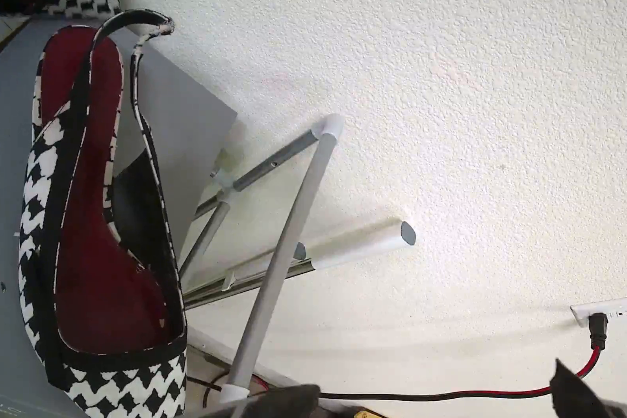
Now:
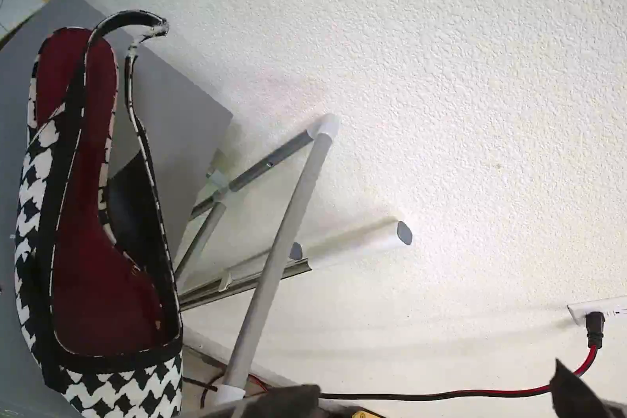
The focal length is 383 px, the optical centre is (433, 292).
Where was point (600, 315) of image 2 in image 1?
[603, 317]
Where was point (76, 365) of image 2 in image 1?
[80, 362]
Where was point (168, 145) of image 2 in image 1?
[173, 144]
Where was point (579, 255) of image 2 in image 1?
[583, 256]
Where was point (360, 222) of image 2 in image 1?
[363, 222]
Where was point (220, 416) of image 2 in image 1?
on the gripper
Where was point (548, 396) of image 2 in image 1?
[549, 397]
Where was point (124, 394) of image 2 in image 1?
[128, 392]
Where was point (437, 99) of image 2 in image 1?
[442, 99]
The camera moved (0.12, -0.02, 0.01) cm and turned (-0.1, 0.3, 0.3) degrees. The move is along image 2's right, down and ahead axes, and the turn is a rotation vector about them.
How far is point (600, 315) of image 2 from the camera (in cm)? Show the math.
Same point in image 1: (603, 317)
Lens distortion: small
Without the rotation = (603, 317) rotated by (0.1, -0.3, -0.3) degrees = (601, 315)
Disparity in x = 601 - 600 = 1 px, too small to triangulate
Depth ≈ 59.1 cm
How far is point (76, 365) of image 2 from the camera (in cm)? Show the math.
Same point in image 1: (80, 362)
Lens distortion: too large to triangulate
Depth ≈ 16.4 cm
